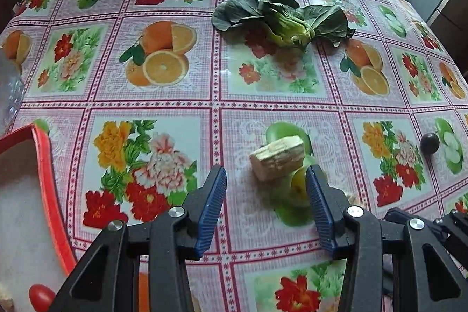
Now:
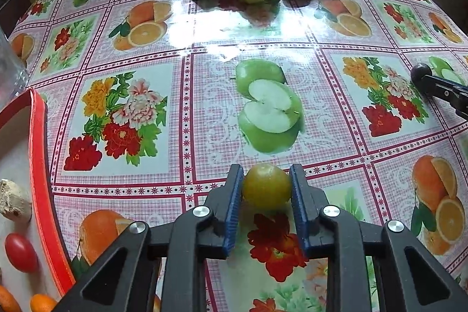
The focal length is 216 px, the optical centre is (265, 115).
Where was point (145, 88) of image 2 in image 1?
[170, 146]
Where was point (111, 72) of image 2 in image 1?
[126, 115]
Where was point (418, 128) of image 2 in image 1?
[415, 195]
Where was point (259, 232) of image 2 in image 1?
[284, 290]
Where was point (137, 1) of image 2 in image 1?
[153, 18]
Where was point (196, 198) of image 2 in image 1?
[232, 267]
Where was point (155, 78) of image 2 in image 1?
[181, 135]
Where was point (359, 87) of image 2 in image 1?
[373, 157]
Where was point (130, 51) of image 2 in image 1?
[148, 90]
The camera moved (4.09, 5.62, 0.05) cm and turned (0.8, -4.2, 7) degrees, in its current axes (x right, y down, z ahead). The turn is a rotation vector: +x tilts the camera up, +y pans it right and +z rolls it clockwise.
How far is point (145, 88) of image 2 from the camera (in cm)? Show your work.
Same point in image 1: (170, 146)
Lens distortion: too large to triangulate
Depth ≈ 15.8 cm
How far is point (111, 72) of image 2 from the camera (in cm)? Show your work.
Same point in image 1: (126, 115)
Lens distortion: too large to triangulate
Depth ≈ 16.4 cm
